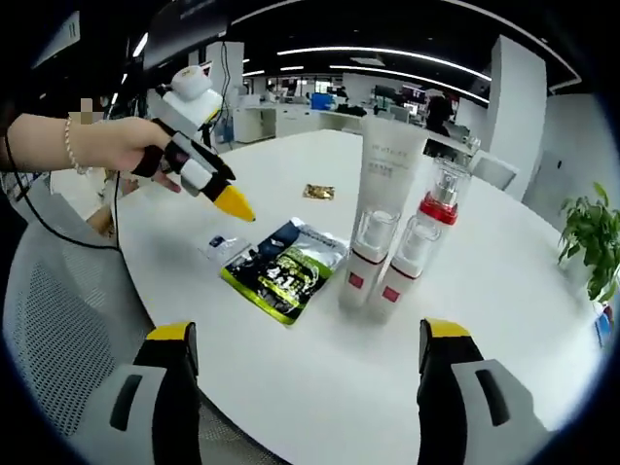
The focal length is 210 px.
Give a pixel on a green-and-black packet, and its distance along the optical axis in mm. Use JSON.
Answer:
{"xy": [283, 271], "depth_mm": 253}

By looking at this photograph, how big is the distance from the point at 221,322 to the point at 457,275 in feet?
1.122

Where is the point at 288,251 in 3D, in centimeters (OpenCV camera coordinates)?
(-3.0, 2.6, 28.3)

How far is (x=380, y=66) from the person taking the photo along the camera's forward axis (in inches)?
164.10

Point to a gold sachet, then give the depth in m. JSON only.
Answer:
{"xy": [317, 192], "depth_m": 0.445}

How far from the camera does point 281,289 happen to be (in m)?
0.234

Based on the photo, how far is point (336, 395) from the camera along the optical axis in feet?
0.467

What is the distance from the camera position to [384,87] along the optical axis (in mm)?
4271

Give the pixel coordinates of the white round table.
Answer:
[505,320]

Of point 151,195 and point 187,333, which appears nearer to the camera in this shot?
point 187,333

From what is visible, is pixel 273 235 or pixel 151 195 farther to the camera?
pixel 151 195

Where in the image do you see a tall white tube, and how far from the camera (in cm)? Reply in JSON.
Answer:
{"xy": [389, 162], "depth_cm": 17.0}

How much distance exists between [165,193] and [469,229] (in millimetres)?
745

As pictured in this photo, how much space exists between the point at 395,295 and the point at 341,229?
0.605ft

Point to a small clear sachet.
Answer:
(221,244)

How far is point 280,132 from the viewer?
287.5 cm

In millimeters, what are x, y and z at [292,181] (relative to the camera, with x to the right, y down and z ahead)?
(-42, -123, 483)

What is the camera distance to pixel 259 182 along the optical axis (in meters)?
0.473

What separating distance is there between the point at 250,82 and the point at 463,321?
20.508 ft

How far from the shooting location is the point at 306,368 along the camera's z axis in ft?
0.538

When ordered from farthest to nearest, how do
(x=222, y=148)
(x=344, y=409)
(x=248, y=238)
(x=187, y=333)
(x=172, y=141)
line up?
1. (x=222, y=148)
2. (x=248, y=238)
3. (x=172, y=141)
4. (x=344, y=409)
5. (x=187, y=333)

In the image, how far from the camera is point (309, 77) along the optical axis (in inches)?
176.30

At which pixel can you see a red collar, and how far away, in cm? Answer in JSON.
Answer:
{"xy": [439, 209], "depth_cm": 15.6}
